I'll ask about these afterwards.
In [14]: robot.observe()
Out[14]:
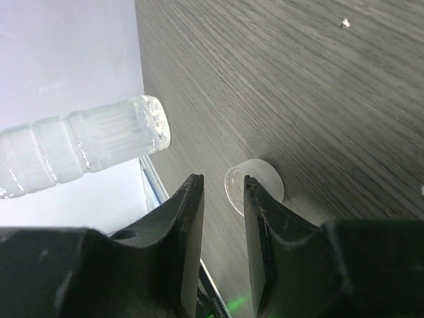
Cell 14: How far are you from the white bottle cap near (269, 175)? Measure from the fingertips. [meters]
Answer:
0.025m.
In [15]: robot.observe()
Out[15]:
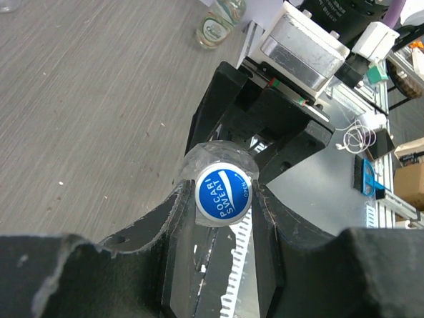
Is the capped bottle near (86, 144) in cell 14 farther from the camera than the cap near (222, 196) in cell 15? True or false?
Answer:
True.
